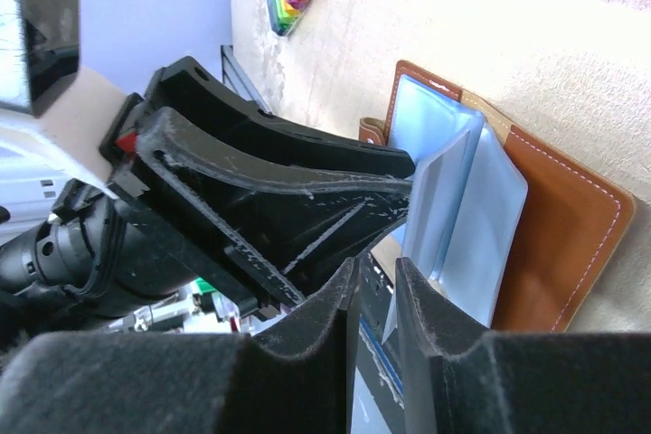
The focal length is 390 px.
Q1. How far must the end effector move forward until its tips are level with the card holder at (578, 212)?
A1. About 0.4 inches.

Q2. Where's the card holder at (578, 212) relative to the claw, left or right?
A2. Right, that's it.

